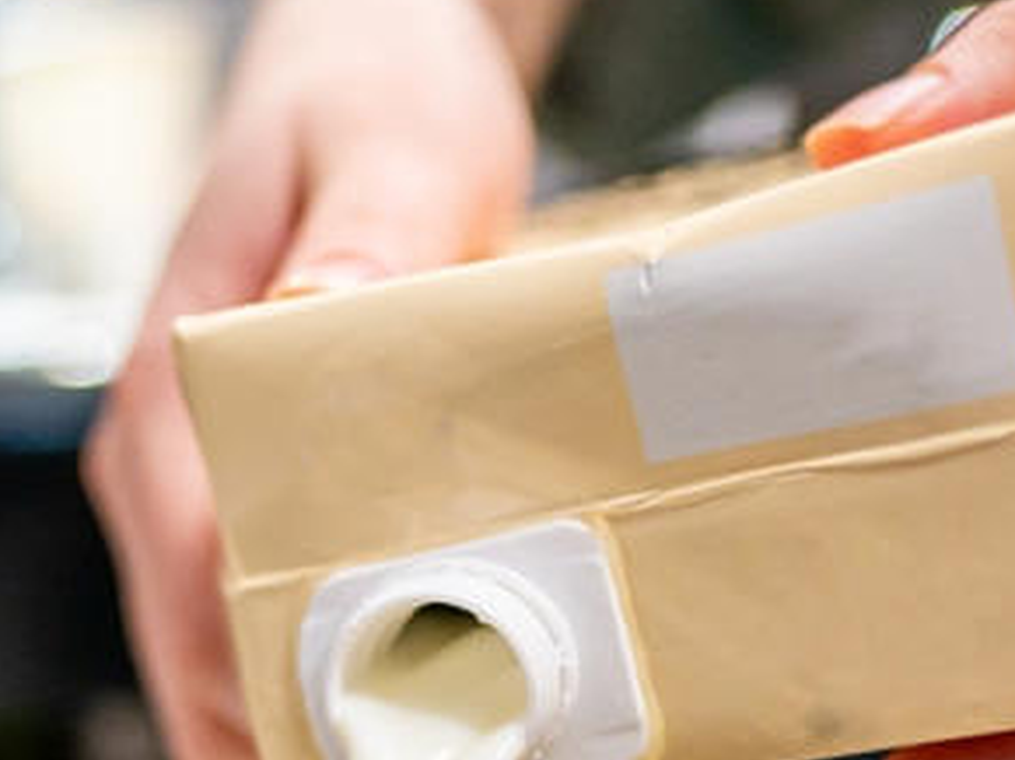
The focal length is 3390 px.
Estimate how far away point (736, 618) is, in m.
0.320
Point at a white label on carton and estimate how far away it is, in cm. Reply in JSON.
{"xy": [820, 323], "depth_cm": 30.4}
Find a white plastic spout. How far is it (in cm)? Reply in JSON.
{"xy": [523, 614], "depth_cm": 32.3}
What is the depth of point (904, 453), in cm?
30.6
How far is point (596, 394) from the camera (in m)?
0.312
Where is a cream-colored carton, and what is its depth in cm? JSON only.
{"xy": [747, 464], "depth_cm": 31.2}
